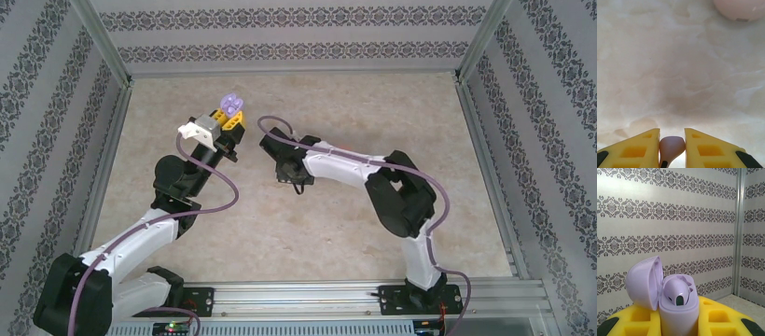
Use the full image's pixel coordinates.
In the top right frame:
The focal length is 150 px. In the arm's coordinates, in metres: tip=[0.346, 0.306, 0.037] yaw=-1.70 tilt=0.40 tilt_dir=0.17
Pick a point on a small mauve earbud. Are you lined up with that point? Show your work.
Small mauve earbud: pixel (671, 146)
Spot straight below the gripper: (672, 135)
Error right in the picture ≈ -0.001 m
Error up in the picture ≈ -0.003 m
Picture right, in the arm's axes = (cos(yaw), sin(yaw)) = (cos(-1.70), sin(-1.70)) = (-0.129, -0.992)
Picture up, in the arm's axes = (-sin(yaw), cos(yaw)) = (0.992, -0.129)
Move = error right × picture right + error up × picture up = -0.001 × (-0.129, -0.992) + (-0.003) × (0.992, -0.129) = (-0.003, 0.001) m
New position = tip + move = (0.346, 0.306) + (-0.003, 0.001) = (0.343, 0.307) m
Distance to move = √((-0.003)² + 0.001²) = 0.003 m
Lined up (within 0.02 m)? 0.003 < 0.02, so yes
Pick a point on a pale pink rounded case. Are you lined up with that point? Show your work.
Pale pink rounded case: pixel (747, 3)
Spot straight below the gripper: (672, 135)
Error right in the picture ≈ 0.048 m
Error up in the picture ≈ 0.086 m
Picture right, in the arm's axes = (cos(yaw), sin(yaw)) = (cos(-1.70), sin(-1.70)) = (-0.129, -0.992)
Picture up, in the arm's axes = (-sin(yaw), cos(yaw)) = (0.992, -0.129)
Move = error right × picture right + error up × picture up = 0.048 × (-0.129, -0.992) + 0.086 × (0.992, -0.129) = (0.079, -0.059) m
New position = tip + move = (0.346, 0.306) + (0.079, -0.059) = (0.425, 0.247) m
Distance to move = √(0.079² + (-0.059)²) = 0.099 m
Lined up (within 0.02 m)? 0.099 ≥ 0.02, so no
